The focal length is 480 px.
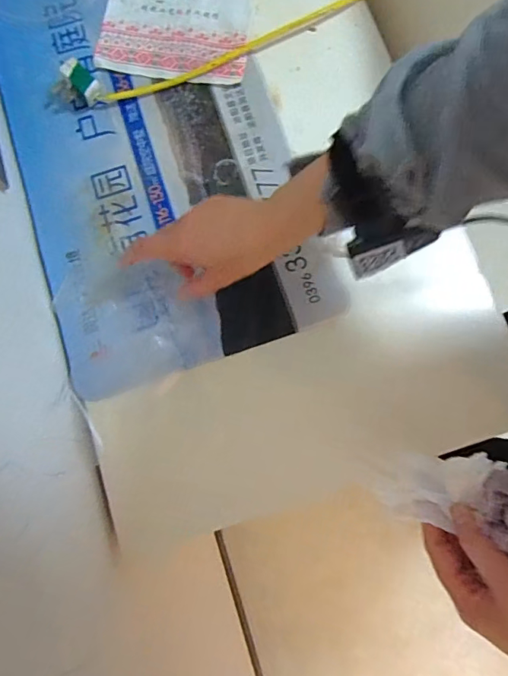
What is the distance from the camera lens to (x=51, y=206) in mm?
505

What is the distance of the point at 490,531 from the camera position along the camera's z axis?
32.8cm

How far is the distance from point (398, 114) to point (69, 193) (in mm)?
370

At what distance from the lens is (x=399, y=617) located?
118.4 centimetres

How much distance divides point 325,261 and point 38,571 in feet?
2.706

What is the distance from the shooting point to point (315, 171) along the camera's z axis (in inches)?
13.93

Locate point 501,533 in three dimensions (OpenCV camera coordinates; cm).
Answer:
(15.6, 12.2, 32.3)

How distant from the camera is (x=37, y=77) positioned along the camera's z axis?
0.525m

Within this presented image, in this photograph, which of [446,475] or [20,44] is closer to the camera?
[446,475]

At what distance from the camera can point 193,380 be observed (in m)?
0.511

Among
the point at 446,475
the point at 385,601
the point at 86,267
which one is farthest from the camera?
the point at 385,601

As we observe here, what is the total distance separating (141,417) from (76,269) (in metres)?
0.172

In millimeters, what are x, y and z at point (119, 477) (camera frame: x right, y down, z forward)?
(-136, 138, 490)

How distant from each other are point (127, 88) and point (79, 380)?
341 millimetres

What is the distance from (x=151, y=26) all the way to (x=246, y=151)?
19.6cm

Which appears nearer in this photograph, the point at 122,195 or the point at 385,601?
the point at 122,195

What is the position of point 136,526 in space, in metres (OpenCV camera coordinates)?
(-0.116, 0.183, 0.484)

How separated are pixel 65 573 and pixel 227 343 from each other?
74.2 cm

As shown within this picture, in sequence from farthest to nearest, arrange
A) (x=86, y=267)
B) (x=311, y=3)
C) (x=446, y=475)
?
(x=311, y=3) > (x=86, y=267) > (x=446, y=475)

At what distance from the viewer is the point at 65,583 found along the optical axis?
967 mm

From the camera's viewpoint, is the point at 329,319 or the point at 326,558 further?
the point at 326,558

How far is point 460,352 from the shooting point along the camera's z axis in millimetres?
510

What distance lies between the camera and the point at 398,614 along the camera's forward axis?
118.5 centimetres
